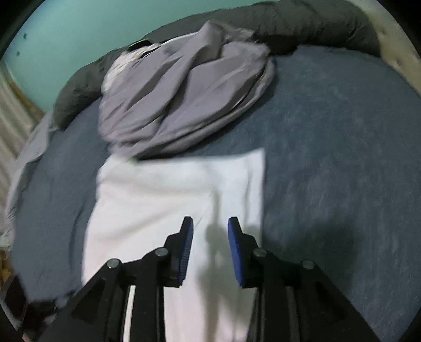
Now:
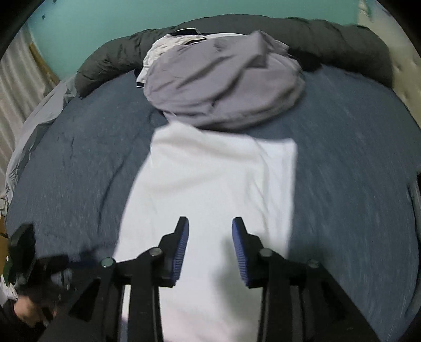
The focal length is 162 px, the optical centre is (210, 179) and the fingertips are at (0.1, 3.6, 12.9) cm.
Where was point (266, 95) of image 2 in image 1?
[222, 94]
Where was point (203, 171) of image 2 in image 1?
[142, 214]
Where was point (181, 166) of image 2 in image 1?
[122, 209]
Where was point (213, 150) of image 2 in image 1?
[150, 185]
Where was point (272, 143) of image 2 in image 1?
[230, 159]
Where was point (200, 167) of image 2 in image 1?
[140, 208]
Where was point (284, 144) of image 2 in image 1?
[246, 157]
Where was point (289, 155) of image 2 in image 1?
[253, 172]
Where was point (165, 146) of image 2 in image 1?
[107, 187]
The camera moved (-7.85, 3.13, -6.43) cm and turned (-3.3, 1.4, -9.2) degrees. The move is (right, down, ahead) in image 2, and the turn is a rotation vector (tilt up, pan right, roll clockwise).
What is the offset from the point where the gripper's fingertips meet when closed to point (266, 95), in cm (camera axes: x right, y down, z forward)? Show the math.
Match in image 1: (222, 94)
Lens distortion: too large to triangulate
Estimated depth ≈ 27.1 cm
Right of the camera ≈ 11.1 cm
Down from the camera ≈ -16.4 cm
From the fingertips = (right, down, depth) - fingertips = (11.1, -16.4, 27.1) - (0.1, 3.6, 12.9) = (11.0, -20.0, 14.2) cm
Between the fingers? no
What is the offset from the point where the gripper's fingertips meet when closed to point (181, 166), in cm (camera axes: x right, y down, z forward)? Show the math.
Match in image 1: (122, 209)
Lens distortion: too large to triangulate
Estimated depth ≈ 25.1 cm
Right of the camera = (x - centre x) * depth / focal length = (181 - 210) * 25.1 / 162 = -4.5 cm
Down from the camera = (y - centre y) * depth / focal length = (166 - 179) * 25.1 / 162 = -2.0 cm
From the fingertips = (right, down, depth) - fingertips = (-4.5, -2.0, 25.1) - (0.1, 3.6, 12.9) = (-4.6, -5.6, 12.2) cm
Between the fingers? no
